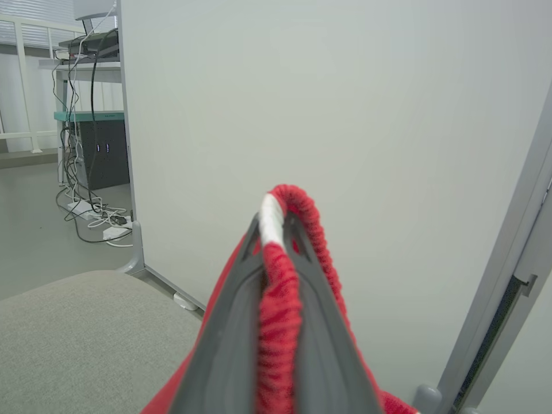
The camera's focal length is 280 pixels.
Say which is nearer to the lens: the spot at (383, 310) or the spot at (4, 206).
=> the spot at (383, 310)
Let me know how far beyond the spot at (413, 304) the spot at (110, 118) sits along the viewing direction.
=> Roughly 49.6 inches.
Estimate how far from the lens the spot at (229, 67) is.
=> About 23.1 inches.
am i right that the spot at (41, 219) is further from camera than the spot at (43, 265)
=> yes
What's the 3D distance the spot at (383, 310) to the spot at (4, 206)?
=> Close to 81.6 inches.
